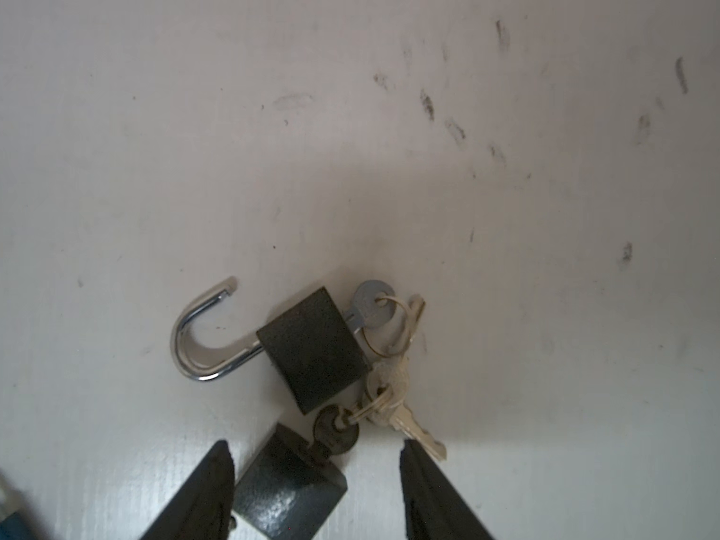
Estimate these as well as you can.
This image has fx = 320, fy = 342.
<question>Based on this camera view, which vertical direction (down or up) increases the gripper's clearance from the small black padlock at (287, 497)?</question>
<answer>up</answer>
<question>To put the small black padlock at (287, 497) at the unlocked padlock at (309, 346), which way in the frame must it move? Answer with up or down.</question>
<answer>up</answer>
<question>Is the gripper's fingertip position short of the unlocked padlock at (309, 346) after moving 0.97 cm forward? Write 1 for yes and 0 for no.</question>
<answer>1</answer>
